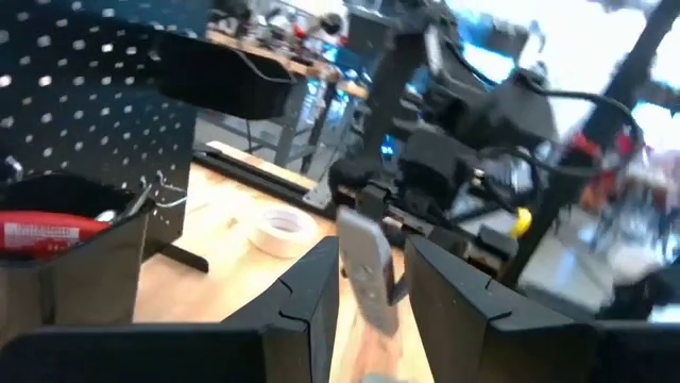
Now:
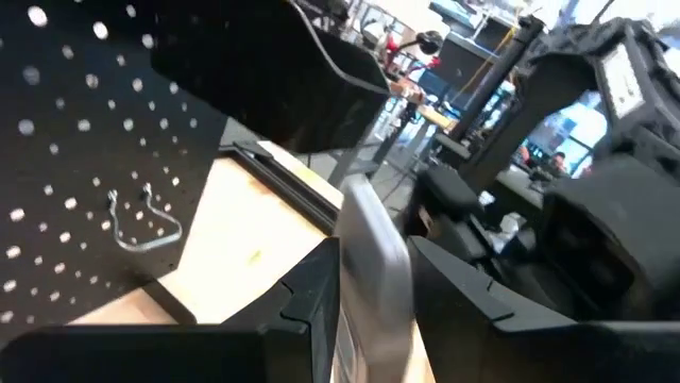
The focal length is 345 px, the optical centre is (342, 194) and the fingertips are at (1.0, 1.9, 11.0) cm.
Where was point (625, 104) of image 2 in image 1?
[433, 66]
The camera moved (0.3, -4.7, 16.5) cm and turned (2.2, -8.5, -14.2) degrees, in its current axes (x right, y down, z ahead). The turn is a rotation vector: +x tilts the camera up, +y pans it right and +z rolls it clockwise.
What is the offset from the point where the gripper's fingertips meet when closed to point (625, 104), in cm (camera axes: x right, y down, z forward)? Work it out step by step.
In image 1: (433, 66)
Lens distortion: small
With the camera's turn undone = (433, 66) rotated by (-2.2, 8.5, 14.2) degrees = (517, 108)
Parallax in x = 517 − 625 = -108 px
Pixels from centre = 517 − 342 = 175 px
Depth = (focal length × move right − pixels from centre × move ahead) / parallax = (345 × 0.3 − 175 × 16.5) / (-108) = (103.5 − 2887.5) / (-108) = -2784 / (-108) = 25.8 cm
Right of the camera ≈ 21.4 cm
Down from the camera ≈ -6.8 cm
From the fingertips = (right, down, depth) − fingertips = (21.4, -6.8, 25.8) − (1.0, 1.9, 11.0) = (20.4, -8.7, 14.8) cm
Between the fingers? no
